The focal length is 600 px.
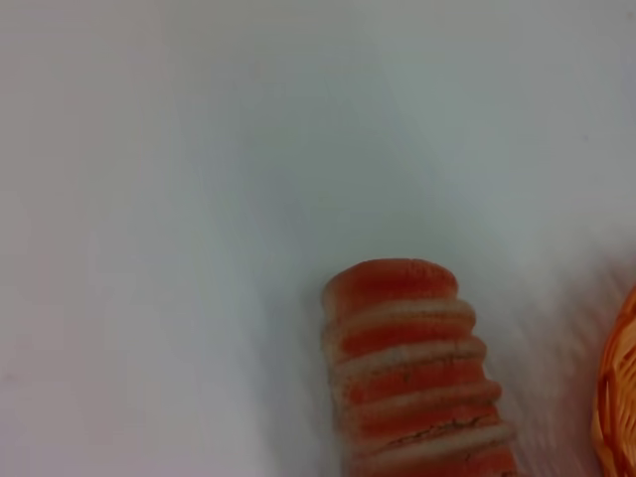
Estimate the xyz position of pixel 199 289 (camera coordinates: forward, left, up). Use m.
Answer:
(0.229, 0.042, -0.018)

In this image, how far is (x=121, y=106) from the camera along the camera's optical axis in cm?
25.5

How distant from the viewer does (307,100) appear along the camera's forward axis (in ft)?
0.95

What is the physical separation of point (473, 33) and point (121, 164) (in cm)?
21.8

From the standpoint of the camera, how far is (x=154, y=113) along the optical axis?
259 millimetres

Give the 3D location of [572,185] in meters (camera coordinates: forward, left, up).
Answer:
(0.317, -0.136, 0.029)

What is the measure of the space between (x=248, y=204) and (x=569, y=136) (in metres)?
0.19

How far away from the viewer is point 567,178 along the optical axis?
1.045ft

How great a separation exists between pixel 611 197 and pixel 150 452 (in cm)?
26.1

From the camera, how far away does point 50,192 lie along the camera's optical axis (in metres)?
0.23

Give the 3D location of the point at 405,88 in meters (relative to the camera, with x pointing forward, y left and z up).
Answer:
(0.313, -0.049, 0.079)

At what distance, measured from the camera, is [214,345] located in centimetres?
22.1

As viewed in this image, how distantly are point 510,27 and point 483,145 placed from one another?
98mm

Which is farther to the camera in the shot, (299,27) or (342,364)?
(299,27)

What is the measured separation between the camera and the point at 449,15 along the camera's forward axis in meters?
0.35

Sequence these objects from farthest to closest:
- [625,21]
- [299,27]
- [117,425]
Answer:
[625,21], [299,27], [117,425]

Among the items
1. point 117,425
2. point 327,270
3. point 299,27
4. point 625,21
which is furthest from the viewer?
point 625,21

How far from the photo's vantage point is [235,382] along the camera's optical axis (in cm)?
21.7

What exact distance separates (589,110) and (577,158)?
0.04 m

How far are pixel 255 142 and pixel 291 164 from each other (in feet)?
0.06

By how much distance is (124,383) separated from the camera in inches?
8.10

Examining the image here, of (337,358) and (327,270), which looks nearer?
(337,358)

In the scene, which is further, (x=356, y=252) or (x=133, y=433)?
(x=356, y=252)
